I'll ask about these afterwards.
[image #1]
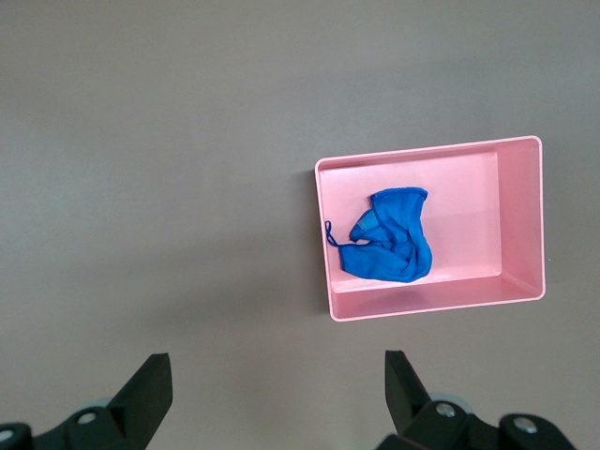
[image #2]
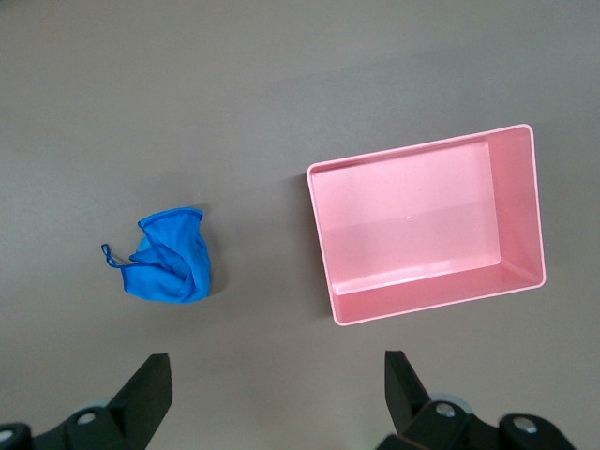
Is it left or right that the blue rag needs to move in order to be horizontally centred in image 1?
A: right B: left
B
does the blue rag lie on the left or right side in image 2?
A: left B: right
A
